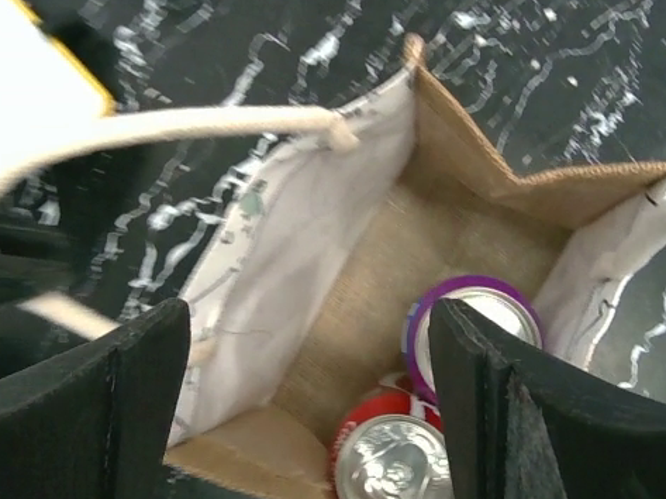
Give the depth of the purple can located at x=506, y=307 relative to the camera. Round it. Answer in a sentence. Answer: I'd estimate 24 cm.
Can you tell me which is farther away, pixel x=126, y=175 or the red can located at x=393, y=468? Answer in a sentence. Answer: Pixel x=126, y=175 is deeper.
what depth is pixel x=597, y=191 at
Round it. Tell me briefly. Answer: 23 cm, roughly.
Can you tell me whether pixel x=97, y=175 or pixel x=65, y=398 is closer to the camera? Tell me briefly. Answer: Looks like pixel x=65, y=398.
For my depth test, please say which of pixel x=573, y=329 and pixel x=227, y=20 is the farther object. Answer in a sentence. Answer: I'd go with pixel x=227, y=20.
How far is pixel x=93, y=114 from where the picture was taken? Round it. Tell me briefly. Answer: Roughly 36 cm from the viewpoint.
What's the length of the vector from the red can located at x=393, y=468 to the purple can located at x=506, y=307? Round it. Answer in a sentence. Answer: That's roughly 9 cm.
